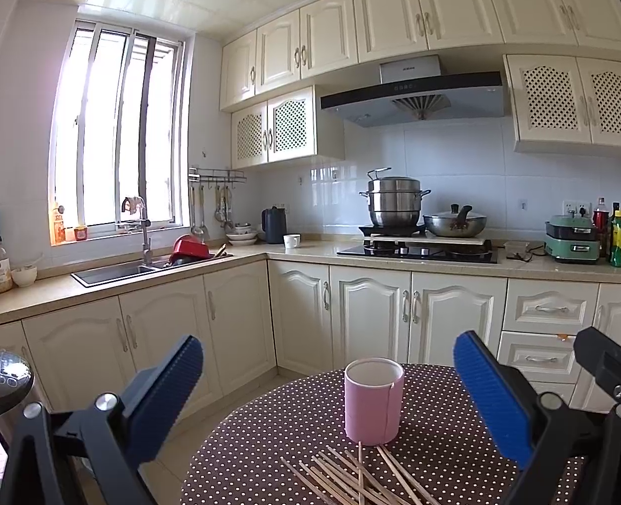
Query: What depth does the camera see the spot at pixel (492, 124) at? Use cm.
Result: Looks like 155.3 centimetres.
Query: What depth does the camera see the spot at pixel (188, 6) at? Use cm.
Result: Looks like 157.4 centimetres.
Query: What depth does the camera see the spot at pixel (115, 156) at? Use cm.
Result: Looks like 162.1 centimetres.
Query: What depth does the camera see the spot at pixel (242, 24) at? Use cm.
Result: Looks like 195.3 centimetres.
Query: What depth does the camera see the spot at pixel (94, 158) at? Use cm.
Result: Looks like 151.1 centimetres.
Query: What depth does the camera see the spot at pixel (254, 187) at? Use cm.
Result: Looks like 260.4 centimetres.
